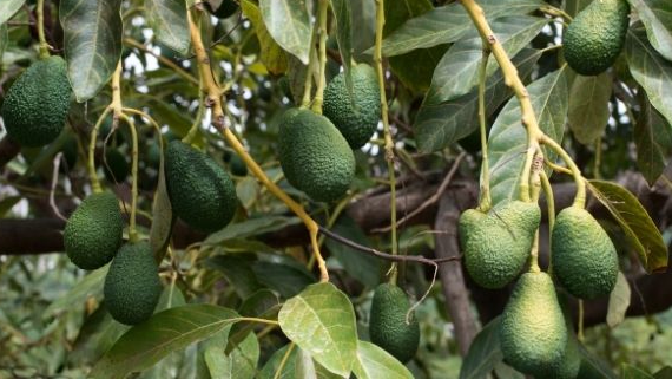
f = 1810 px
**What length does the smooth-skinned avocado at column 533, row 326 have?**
0.09 meters.

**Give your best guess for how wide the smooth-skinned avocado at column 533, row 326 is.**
Probably around 0.06 meters.

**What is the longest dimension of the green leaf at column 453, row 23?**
Approximately 0.19 meters.

